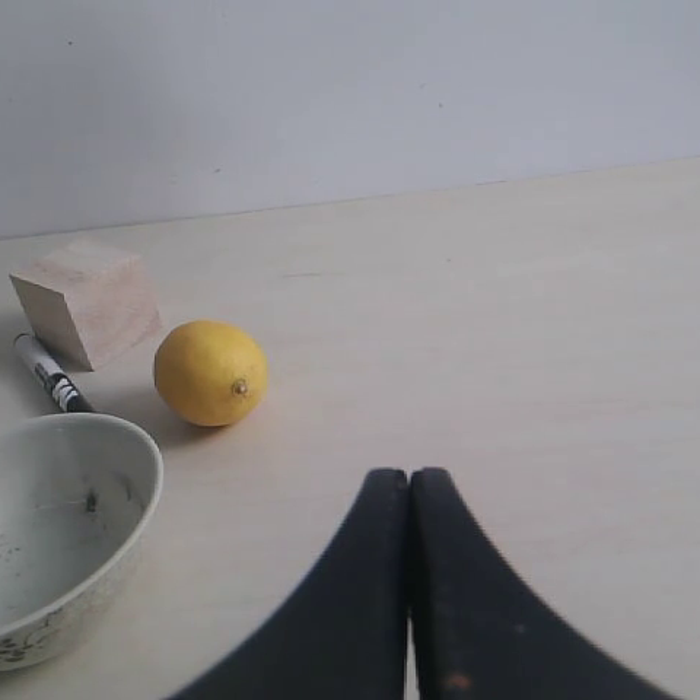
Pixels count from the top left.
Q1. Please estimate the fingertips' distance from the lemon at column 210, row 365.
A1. 11.4 inches.

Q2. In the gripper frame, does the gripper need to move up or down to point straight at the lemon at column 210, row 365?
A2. Down.

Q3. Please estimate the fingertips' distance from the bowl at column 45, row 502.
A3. 12.0 inches.

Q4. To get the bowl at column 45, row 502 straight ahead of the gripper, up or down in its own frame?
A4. Down.

